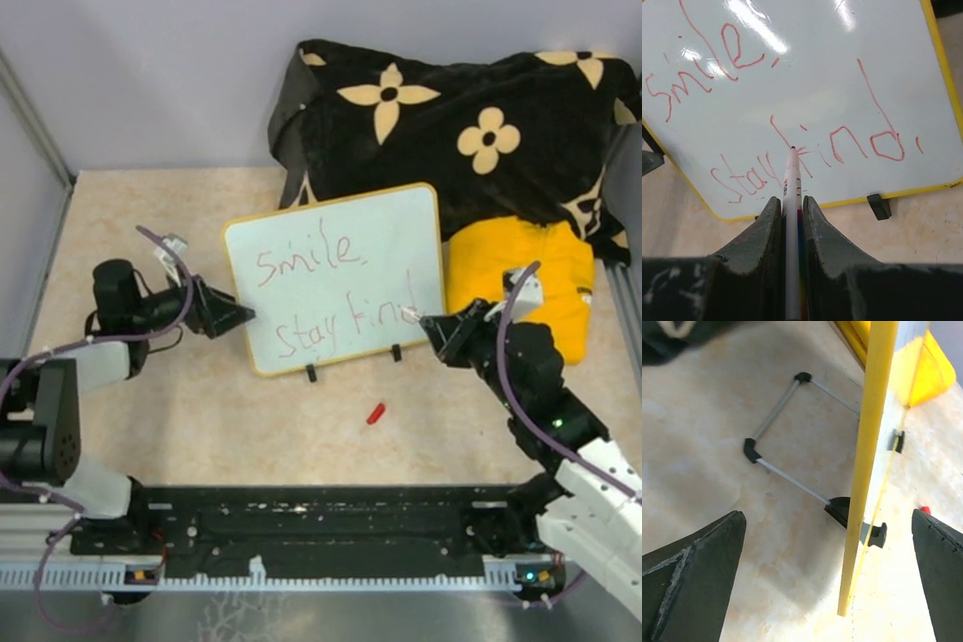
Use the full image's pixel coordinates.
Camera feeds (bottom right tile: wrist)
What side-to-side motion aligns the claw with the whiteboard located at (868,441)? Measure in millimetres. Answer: right: 14
